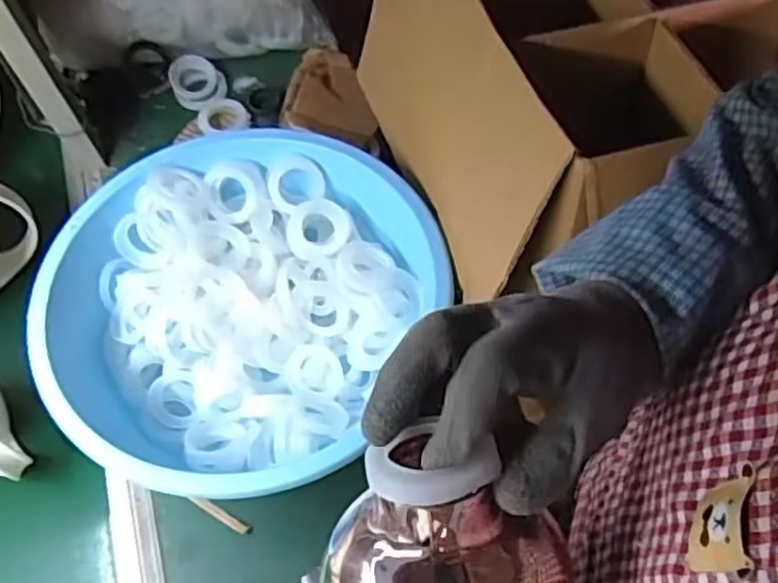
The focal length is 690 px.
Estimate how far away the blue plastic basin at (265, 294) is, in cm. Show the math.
Endpoints: (30, 297), (454, 297)
Actual size ≈ 41.7 cm
Size in the image = 454 - 30 = 424 px
Distance = focal length * actual size / size in the image = 690 * 41.7 / 424 = 67.9 cm
